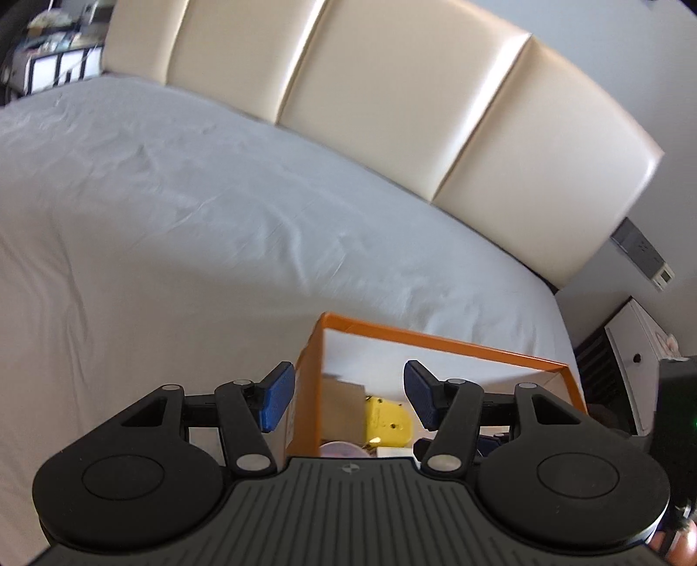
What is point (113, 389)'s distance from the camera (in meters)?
0.22

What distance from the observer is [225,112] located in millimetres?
763

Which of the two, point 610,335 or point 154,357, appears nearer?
point 154,357

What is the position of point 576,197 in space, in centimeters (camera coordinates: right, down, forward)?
(56.3, -23.2, 64.4)

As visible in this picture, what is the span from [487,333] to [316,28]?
78.9 cm

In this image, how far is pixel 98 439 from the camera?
0.06 meters

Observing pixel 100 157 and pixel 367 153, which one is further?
pixel 367 153

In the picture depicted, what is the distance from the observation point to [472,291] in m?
0.58

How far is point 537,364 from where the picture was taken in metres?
0.30

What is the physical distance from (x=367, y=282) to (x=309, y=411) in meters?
0.30

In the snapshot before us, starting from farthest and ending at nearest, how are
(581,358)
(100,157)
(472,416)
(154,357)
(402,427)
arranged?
(581,358)
(100,157)
(402,427)
(154,357)
(472,416)

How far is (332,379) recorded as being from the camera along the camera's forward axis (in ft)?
0.93

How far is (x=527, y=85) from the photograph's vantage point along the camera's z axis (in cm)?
54.7

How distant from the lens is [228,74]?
2.382 feet

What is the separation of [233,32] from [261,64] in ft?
0.49

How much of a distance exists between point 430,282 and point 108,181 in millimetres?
575

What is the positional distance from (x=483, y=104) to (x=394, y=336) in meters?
0.65

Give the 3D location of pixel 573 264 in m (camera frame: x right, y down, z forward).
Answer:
(0.612, -0.074, 0.741)

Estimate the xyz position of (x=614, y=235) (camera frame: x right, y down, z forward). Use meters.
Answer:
(0.788, -0.166, 0.723)

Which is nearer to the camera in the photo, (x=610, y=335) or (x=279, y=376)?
(x=279, y=376)

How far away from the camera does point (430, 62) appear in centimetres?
59.5

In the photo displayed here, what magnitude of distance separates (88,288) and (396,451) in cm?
36.6

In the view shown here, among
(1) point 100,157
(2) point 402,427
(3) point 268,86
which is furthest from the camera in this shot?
(3) point 268,86
